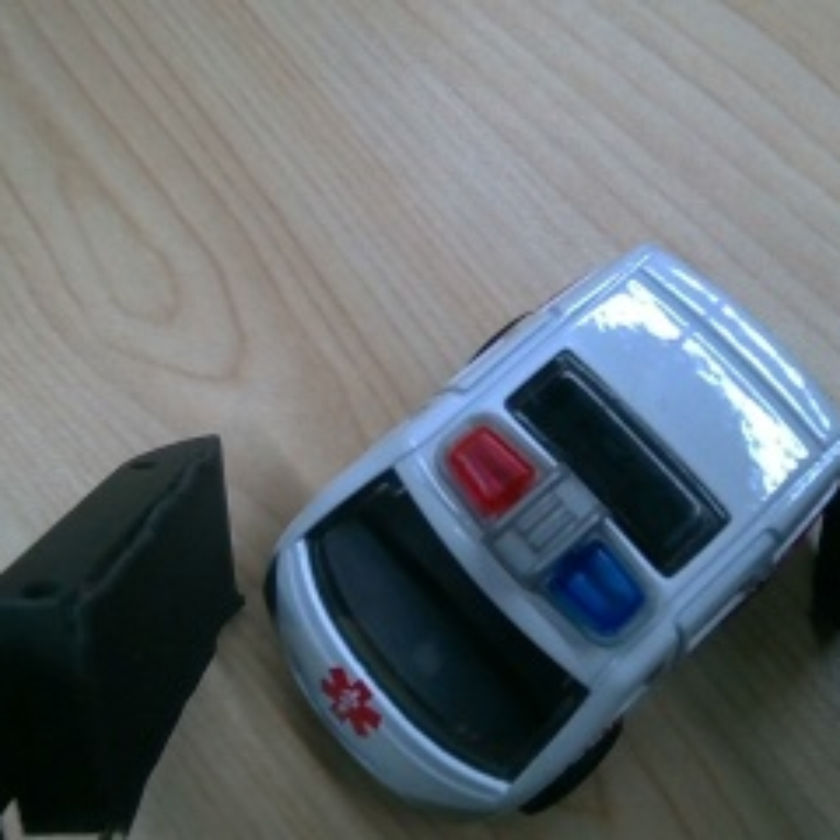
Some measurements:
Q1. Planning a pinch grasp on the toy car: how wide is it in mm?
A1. I'd estimate 31 mm.

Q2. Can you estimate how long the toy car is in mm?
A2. close to 60 mm

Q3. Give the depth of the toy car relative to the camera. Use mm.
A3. It's about 62 mm away.

